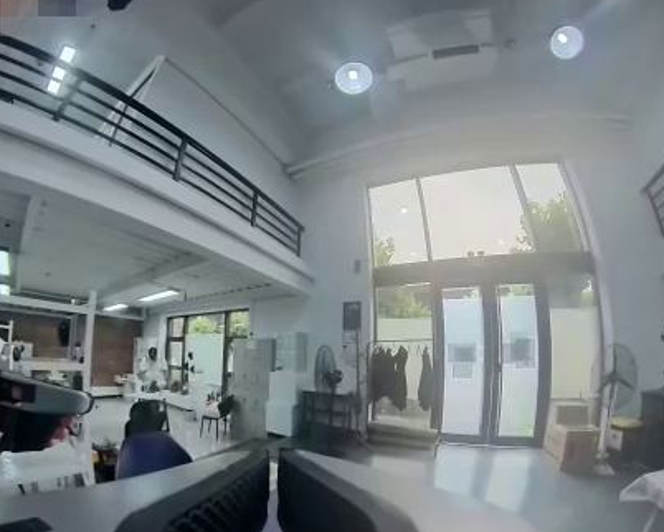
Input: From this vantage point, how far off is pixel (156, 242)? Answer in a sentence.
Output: That's 2.62 meters.
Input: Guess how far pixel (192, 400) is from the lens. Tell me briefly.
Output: 4.26 meters, roughly.
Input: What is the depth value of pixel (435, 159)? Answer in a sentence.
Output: I'd estimate 4.43 meters.
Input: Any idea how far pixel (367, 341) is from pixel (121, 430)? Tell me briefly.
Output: 4.46 meters
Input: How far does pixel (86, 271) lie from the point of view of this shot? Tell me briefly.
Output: Close to 2.98 meters.
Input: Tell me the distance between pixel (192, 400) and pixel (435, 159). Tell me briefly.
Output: Roughly 6.76 meters.
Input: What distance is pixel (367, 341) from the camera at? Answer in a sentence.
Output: It's about 3.76 meters away.
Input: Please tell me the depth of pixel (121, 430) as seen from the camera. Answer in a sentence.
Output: That's 2.59 meters.
